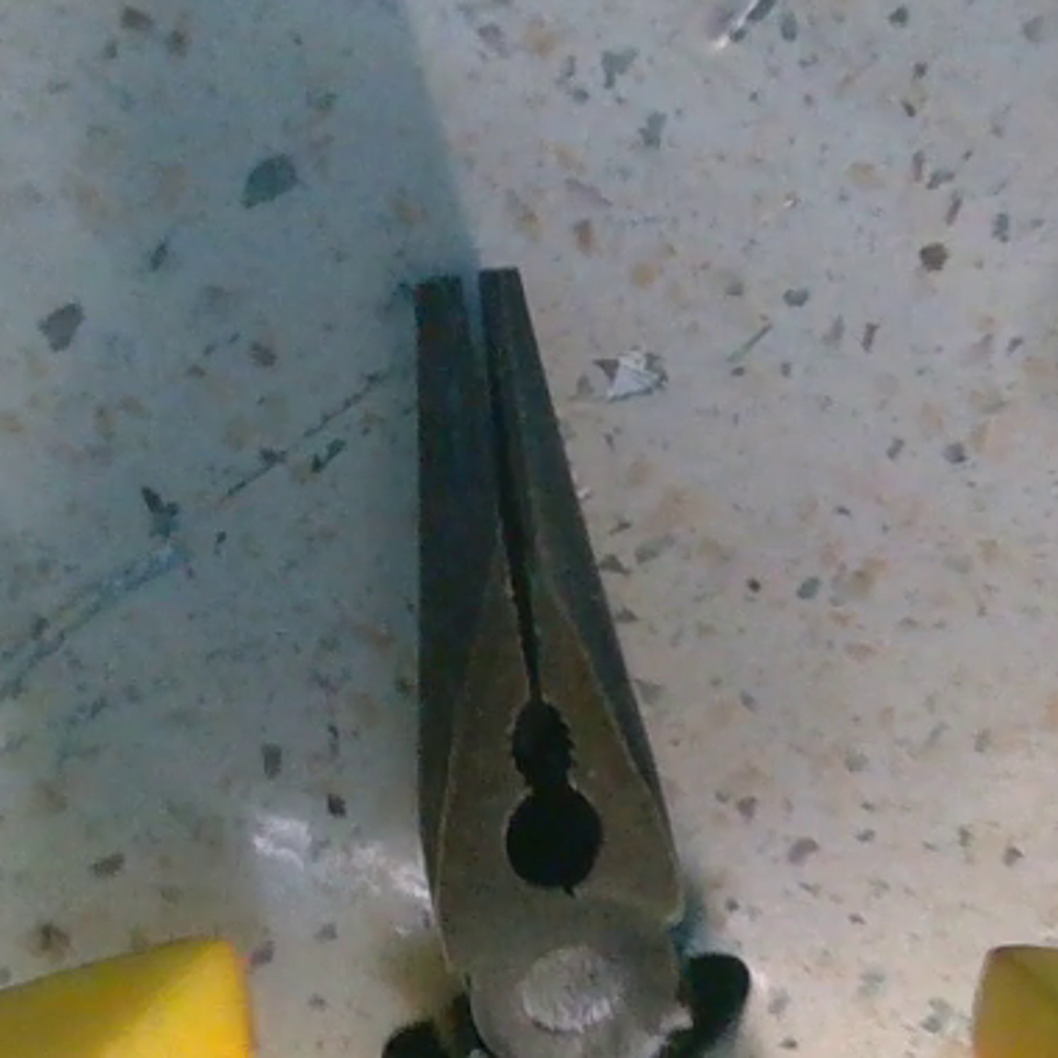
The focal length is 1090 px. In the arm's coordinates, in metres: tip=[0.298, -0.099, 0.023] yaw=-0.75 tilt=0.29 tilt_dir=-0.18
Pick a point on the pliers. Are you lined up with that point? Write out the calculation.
Pliers: at (538, 775)
Spot straight below the gripper: (606, 1000)
Error right in the picture ≈ -0.006 m
Error up in the picture ≈ 0.021 m
Picture right, in the arm's axes = (cos(yaw), sin(yaw)) = (cos(-0.75), sin(-0.75)) = (0.732, -0.682)
Picture up, in the arm's axes = (-sin(yaw), cos(yaw)) = (0.682, 0.732)
Move = error right × picture right + error up × picture up = -0.006 × (0.732, -0.682) + 0.021 × (0.682, 0.732) = (0.010, 0.019) m
Target = tip + move = (0.298, -0.099) + (0.010, 0.019) = (0.308, -0.080) m
Distance to move = √(0.010² + 0.019²) = 0.021 m
Lined up (within 0.02 m)? 0.021 ≥ 0.02, so no
